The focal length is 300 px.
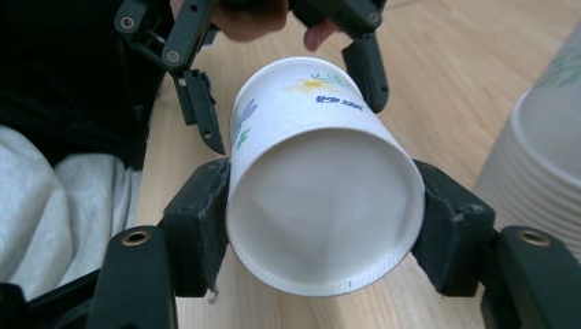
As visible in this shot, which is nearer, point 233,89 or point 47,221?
point 47,221

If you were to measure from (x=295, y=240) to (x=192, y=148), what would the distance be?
253 millimetres

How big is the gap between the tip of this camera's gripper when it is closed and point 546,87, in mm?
97

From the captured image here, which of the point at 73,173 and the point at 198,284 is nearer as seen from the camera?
the point at 198,284

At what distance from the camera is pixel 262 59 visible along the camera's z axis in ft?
1.304

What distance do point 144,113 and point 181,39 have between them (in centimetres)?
27.4

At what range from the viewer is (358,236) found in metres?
0.084

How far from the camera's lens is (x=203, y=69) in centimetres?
41.0

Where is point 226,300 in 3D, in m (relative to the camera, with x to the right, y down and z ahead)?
(-0.044, 0.095, 0.207)

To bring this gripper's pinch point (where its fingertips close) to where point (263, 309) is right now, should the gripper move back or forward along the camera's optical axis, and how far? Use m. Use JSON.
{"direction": "forward", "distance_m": 0.086}

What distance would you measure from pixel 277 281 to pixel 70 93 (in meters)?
0.311

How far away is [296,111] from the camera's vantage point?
0.078m

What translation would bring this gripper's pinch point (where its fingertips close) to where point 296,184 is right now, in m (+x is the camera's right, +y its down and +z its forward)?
(-0.007, -0.001, -0.035)

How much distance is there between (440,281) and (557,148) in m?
0.078

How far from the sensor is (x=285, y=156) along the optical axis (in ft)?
0.243

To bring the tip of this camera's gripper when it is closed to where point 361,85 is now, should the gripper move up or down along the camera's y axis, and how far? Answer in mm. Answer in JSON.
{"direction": "up", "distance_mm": 50}

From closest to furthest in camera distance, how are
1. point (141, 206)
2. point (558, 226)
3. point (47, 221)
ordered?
point (558, 226) < point (47, 221) < point (141, 206)

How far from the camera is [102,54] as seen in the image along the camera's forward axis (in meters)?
0.286

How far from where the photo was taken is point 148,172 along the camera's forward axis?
30.3cm

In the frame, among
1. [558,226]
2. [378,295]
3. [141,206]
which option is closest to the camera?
[558,226]

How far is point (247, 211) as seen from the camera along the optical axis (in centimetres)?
7.9

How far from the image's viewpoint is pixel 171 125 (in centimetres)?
34.4

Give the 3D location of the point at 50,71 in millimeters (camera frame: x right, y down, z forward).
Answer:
(-220, -85, 271)

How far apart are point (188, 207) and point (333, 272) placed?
0.150 ft

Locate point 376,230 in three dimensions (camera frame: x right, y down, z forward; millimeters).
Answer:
(24, 19, 83)

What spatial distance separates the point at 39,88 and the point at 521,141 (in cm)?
36.7

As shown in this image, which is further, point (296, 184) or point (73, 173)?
point (73, 173)
